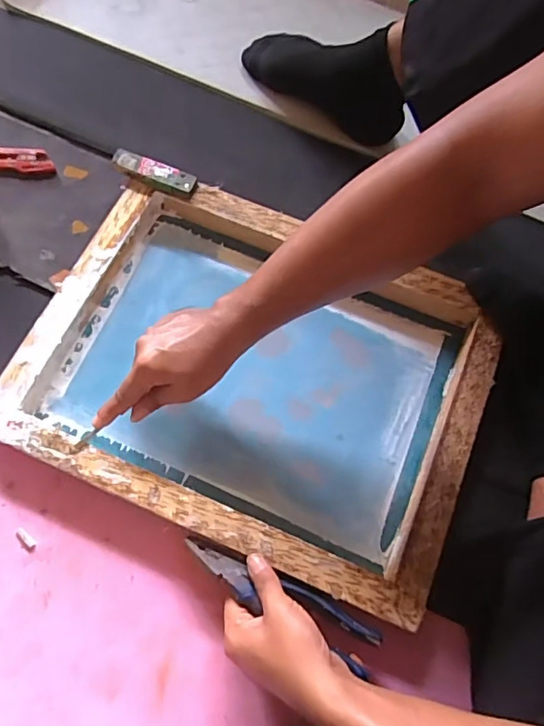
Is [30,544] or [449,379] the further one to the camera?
[449,379]

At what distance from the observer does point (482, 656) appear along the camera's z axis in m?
0.466

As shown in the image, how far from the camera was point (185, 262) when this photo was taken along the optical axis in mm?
629

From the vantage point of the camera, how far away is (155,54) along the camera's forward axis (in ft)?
2.414

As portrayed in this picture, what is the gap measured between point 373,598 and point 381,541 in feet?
0.222

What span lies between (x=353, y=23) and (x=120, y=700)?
0.884m

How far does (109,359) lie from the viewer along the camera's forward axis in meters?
0.582

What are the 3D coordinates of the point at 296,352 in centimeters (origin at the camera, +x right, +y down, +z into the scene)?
(2.6, -1.0, 59.2)

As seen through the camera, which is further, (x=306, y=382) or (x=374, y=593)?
(x=306, y=382)

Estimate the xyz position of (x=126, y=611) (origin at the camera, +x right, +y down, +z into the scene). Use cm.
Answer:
(-14.1, 24.0, 48.8)

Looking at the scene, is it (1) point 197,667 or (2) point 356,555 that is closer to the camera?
(1) point 197,667

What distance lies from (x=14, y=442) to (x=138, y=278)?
235 mm

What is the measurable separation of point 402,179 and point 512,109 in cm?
8.1

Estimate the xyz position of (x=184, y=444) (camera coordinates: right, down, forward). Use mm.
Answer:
(-95, 88, 551)

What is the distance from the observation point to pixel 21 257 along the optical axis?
613 millimetres

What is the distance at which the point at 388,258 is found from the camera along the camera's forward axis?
0.444m

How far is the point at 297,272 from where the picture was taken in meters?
0.458

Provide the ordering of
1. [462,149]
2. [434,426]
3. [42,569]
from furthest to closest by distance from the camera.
[434,426]
[42,569]
[462,149]

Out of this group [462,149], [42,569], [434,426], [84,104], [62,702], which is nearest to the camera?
[462,149]

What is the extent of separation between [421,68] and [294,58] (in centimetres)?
21.9

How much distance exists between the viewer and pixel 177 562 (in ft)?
1.682

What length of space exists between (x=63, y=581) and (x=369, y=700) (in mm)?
299

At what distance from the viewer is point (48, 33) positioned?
741 millimetres
